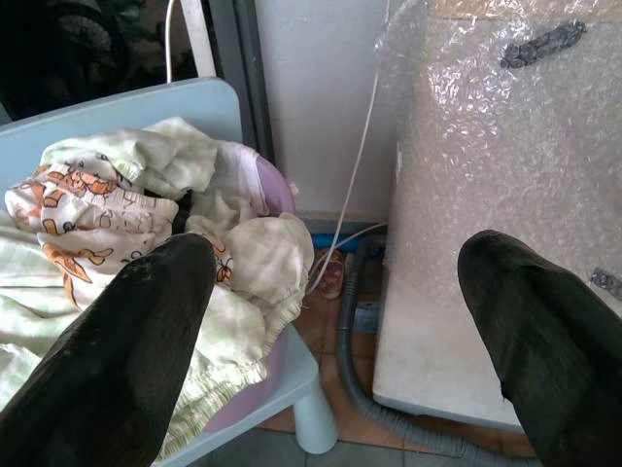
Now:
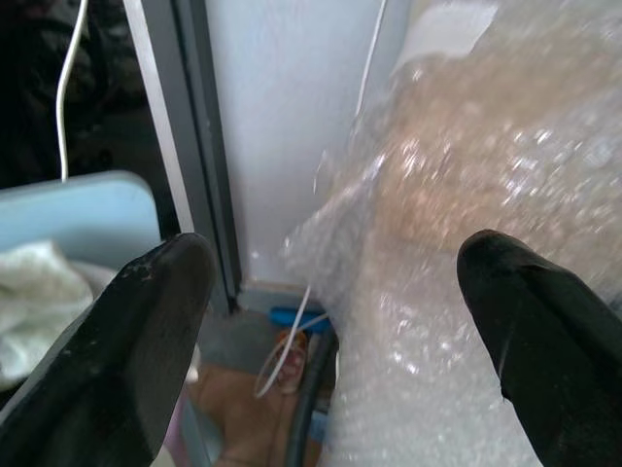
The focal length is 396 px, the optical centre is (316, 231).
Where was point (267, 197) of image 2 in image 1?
[303, 127]
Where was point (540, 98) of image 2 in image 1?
out of view
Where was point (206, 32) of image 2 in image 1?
out of view
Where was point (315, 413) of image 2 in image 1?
[357, 309]
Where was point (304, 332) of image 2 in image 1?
[340, 251]
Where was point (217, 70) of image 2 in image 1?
[257, 13]
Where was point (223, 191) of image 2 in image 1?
[265, 123]
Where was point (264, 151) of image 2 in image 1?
[300, 84]
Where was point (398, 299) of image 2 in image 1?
[441, 59]
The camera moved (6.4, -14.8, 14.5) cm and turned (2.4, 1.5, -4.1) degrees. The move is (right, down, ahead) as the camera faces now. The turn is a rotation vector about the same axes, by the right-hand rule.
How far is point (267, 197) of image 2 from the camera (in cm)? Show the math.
Same point in image 1: (303, 127)
Lens distortion: small
Corrected for the turn = (303, 127) rotated by (-2.4, -1.5, 4.1) degrees = (300, 143)
Parallax in y = 143 - 197 = -54 px
Pixels from centre = 143 - 231 = -88 px
Depth = (focal length * move down - pixels from centre * move ahead) / parallax = (396 * (-14.8) - (-88) * 14.5) / (-54) = (-5860.8 - (-1276)) / (-54) = -4584.8 / (-54) = 84.9 cm
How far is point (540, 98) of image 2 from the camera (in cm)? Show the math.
Same point in image 1: out of view, so can't triangulate
Depth by eye ≈ 13.7 cm
